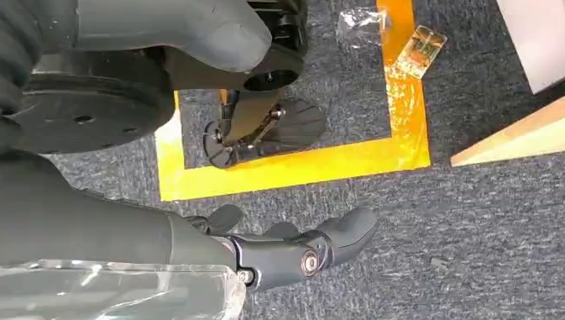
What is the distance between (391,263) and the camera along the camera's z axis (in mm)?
617

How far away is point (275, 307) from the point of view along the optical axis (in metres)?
0.661

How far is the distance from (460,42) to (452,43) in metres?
0.013

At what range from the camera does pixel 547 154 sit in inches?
22.59

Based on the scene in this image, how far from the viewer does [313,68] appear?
0.677 metres

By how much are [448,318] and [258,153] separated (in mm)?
426

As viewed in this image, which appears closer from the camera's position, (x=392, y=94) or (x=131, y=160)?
(x=392, y=94)

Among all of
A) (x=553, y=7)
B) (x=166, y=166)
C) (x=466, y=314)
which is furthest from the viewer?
(x=166, y=166)

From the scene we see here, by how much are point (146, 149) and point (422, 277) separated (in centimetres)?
58.3

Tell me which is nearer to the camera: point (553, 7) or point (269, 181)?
point (553, 7)

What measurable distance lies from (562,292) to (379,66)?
0.460m

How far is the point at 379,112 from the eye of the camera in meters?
0.642

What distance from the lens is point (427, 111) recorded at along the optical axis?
62.2cm

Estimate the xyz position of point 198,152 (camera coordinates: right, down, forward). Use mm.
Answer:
(-168, -15, 727)

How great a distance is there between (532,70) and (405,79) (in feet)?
0.622

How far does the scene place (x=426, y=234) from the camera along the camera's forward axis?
1.990 ft

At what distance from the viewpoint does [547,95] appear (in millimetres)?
581

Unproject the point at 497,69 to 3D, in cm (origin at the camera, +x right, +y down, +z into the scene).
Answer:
(35.5, -15.0, 60.1)

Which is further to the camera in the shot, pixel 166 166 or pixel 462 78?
pixel 166 166

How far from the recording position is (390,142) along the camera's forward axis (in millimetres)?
633

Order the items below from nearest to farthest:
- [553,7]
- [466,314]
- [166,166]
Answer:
[553,7] → [466,314] → [166,166]

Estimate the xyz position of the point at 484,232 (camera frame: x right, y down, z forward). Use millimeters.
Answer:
(327, 117, 585)

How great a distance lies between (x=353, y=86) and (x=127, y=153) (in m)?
0.486
